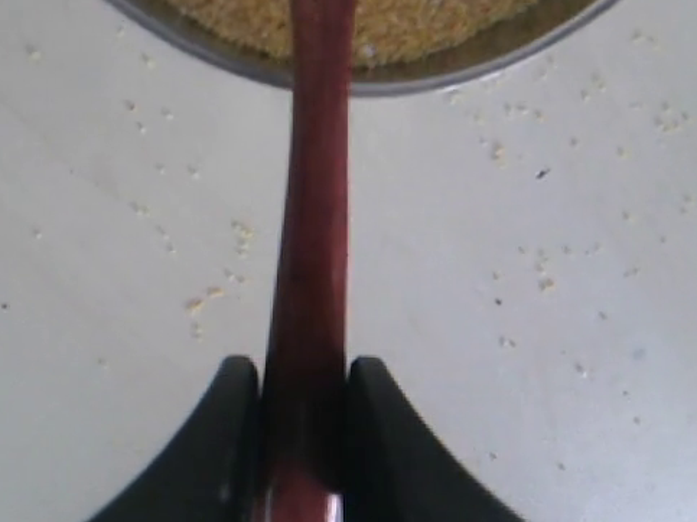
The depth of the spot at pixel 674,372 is 0.25 m.
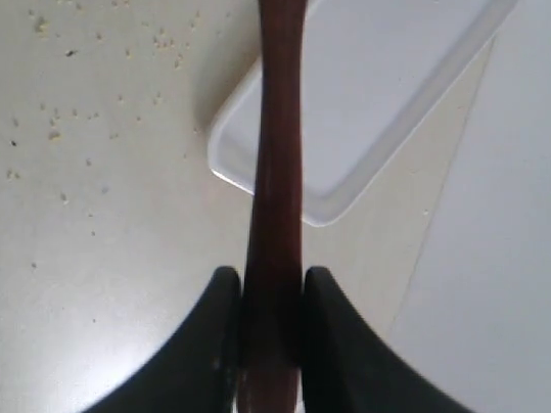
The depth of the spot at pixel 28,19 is 0.17 m.
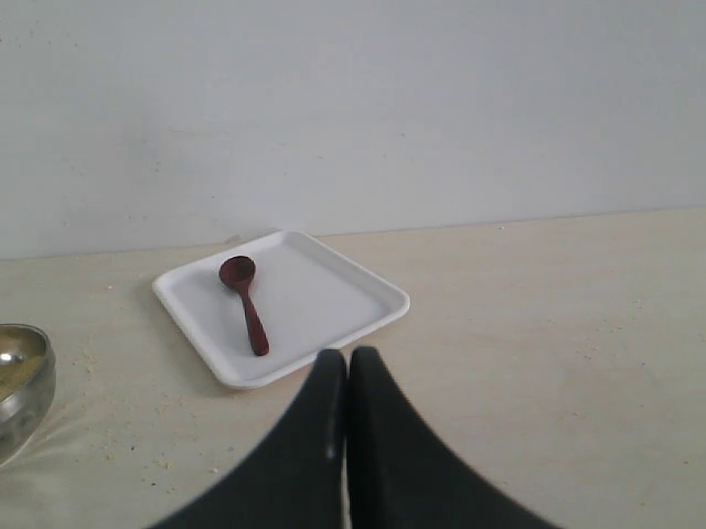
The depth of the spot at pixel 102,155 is 0.67 m.
